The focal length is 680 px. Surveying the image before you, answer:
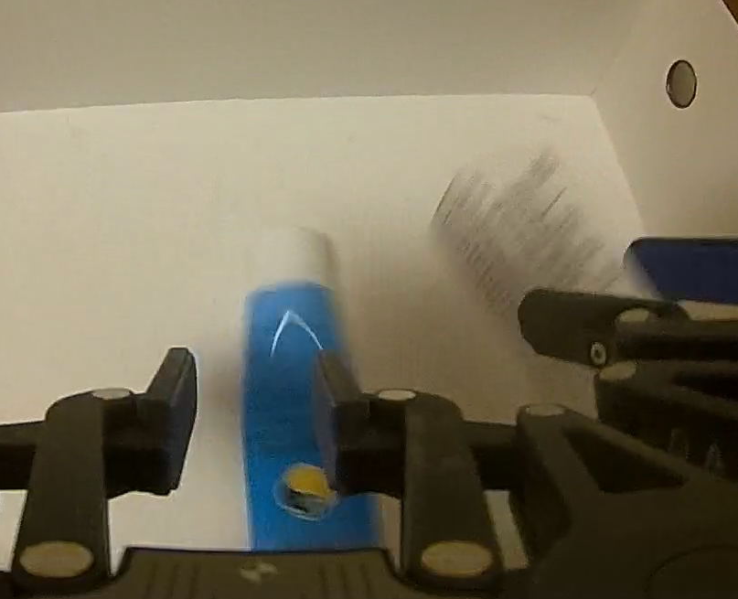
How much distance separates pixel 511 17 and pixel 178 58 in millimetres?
141

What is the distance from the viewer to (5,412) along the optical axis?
21.3cm

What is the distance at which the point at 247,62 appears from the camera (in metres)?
0.266

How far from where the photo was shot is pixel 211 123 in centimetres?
28.1

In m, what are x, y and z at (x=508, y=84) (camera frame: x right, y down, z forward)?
(0.069, -0.100, 0.310)

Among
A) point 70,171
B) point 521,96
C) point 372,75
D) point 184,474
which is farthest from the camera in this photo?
point 521,96

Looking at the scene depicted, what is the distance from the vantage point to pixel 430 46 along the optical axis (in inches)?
10.87

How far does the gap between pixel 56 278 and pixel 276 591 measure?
0.212 meters

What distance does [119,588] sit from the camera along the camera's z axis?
0.058 m

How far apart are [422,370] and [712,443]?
5.94 inches

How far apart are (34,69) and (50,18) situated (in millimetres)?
31

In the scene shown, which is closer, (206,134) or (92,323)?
(92,323)

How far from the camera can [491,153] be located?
0.302m

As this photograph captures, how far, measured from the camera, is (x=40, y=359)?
8.85 inches

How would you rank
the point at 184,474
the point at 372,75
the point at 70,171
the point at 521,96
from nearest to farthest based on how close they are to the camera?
the point at 184,474 → the point at 70,171 → the point at 372,75 → the point at 521,96

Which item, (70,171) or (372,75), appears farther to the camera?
(372,75)

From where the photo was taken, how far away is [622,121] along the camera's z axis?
1.013ft

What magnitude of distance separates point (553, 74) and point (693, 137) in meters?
0.079

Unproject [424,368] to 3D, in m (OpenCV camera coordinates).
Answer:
(0.021, 0.025, 0.249)

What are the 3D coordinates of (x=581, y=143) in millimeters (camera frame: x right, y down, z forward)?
(105, -72, 315)

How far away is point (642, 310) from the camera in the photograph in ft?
0.482

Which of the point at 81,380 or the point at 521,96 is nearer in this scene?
the point at 81,380

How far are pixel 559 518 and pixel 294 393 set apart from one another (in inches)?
5.77
